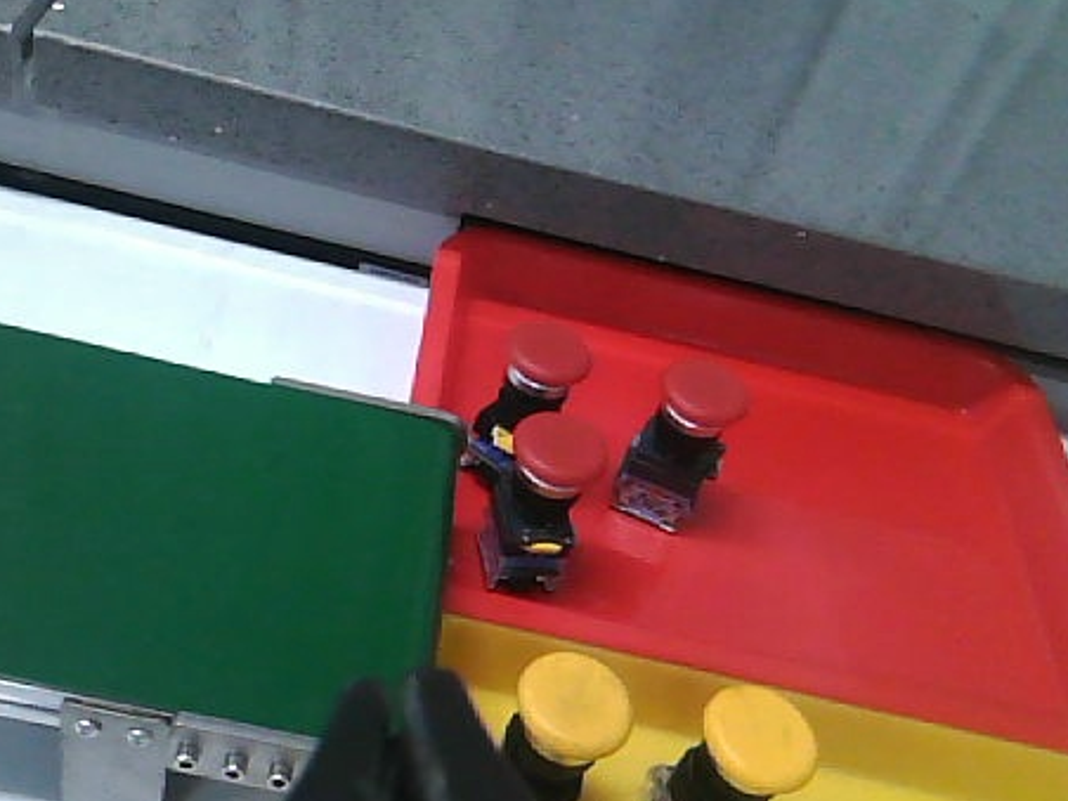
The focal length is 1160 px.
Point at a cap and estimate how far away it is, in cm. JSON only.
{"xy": [575, 700], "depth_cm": 37.2}
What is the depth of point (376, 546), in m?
0.407
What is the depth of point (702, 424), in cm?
48.5
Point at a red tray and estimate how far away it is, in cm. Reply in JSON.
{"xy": [894, 554], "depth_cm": 55.2}
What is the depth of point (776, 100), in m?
0.653
